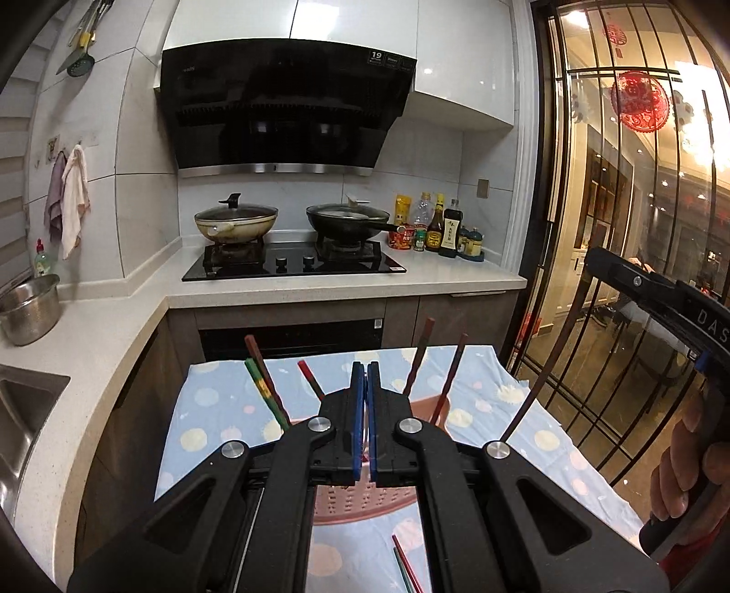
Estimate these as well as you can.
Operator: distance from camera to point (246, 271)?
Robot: 84.7 cm.
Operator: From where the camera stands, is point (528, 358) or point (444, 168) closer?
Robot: Point (528, 358).
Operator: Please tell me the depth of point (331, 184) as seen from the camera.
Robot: 124.3 cm.
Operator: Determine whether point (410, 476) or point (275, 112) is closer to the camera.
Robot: Point (410, 476).
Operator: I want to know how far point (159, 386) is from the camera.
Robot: 55.6 cm.
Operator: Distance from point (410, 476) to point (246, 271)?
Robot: 88.6 cm.
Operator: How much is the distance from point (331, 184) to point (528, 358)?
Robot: 123.8 cm.
